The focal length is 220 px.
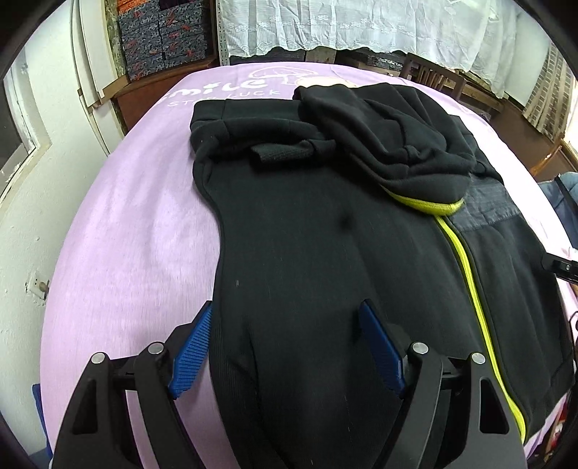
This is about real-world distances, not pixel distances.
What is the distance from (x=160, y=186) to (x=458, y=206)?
269 millimetres

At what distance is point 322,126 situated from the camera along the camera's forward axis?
0.582ft

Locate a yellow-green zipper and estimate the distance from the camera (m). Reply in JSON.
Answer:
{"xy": [466, 274], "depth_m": 0.131}

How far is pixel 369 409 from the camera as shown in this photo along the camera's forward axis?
0.276 feet

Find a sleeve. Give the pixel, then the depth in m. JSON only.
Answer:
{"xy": [252, 137], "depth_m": 0.168}

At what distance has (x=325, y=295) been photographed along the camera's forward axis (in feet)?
0.40

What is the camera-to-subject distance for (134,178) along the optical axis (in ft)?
0.59

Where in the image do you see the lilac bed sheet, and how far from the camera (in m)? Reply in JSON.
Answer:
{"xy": [126, 235], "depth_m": 0.143}

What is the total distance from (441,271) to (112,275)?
0.785 feet

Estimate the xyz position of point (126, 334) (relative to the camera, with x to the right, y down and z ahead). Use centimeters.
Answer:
(-10.4, 5.8, 10.3)

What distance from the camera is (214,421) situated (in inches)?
3.26

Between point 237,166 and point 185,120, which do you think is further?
point 185,120

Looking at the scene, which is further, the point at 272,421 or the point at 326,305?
the point at 326,305

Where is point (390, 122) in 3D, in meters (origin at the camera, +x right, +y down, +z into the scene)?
(0.098, -0.118, 0.177)

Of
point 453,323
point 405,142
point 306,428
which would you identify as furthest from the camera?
point 405,142

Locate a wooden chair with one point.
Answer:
(433, 75)

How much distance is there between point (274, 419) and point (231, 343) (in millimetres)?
45

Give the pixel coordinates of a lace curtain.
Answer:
(361, 25)

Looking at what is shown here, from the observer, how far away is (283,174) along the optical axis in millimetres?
176

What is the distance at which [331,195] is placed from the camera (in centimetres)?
16.5

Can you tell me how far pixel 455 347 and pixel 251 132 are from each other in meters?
0.22

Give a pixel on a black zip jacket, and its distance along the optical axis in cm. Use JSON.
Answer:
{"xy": [325, 252], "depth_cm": 13.7}

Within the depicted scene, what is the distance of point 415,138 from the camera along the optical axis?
16.0cm
